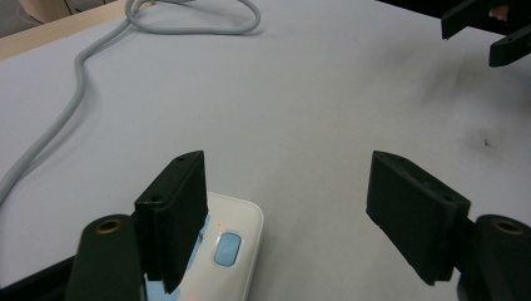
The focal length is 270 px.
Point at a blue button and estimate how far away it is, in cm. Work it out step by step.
Location: (227, 248)
Edges: (222, 265), (233, 233)
Apparent size = sqrt((233 - 222)**2 + (265 - 233)**2) = 34 px
Physical size ~ 1.8 cm
Depth = focal length * physical size / apparent size = 270 * 1.8 / 34 = 14.3 cm
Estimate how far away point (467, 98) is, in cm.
31.4
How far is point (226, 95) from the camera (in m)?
0.283
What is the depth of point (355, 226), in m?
0.200
